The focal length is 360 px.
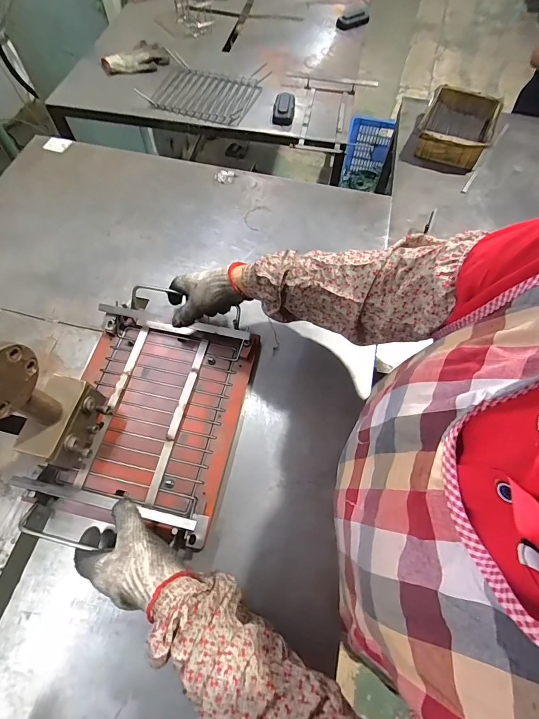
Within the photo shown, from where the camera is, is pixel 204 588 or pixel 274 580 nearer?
pixel 204 588

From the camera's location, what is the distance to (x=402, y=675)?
228 mm

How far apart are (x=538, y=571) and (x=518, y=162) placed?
125.2cm

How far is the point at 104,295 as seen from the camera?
60.9cm

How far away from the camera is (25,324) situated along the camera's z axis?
57.9 cm

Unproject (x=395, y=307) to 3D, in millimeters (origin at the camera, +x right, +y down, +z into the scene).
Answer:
(135, -55, 385)

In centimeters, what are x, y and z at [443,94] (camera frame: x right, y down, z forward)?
(48.4, -73.8, 100.3)

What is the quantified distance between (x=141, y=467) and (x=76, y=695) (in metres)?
0.237

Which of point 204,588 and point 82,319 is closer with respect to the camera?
point 204,588

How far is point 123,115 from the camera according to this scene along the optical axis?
89.7cm

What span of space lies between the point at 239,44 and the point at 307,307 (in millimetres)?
1060

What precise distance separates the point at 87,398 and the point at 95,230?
371 millimetres

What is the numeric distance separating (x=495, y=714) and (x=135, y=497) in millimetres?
404

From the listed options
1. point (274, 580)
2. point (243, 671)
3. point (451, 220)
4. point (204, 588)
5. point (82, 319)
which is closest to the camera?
point (243, 671)

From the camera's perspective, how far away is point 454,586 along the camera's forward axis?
201 mm

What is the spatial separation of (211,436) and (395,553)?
0.303 metres

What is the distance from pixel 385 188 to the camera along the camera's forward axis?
1449 millimetres

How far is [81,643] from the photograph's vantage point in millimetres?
404

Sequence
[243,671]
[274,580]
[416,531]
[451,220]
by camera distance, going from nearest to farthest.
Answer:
[416,531] → [243,671] → [274,580] → [451,220]

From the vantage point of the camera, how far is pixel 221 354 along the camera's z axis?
1.794 feet

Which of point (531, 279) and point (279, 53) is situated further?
point (279, 53)

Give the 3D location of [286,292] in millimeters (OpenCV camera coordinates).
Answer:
(22, -84, 456)

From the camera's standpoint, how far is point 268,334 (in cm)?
57.8
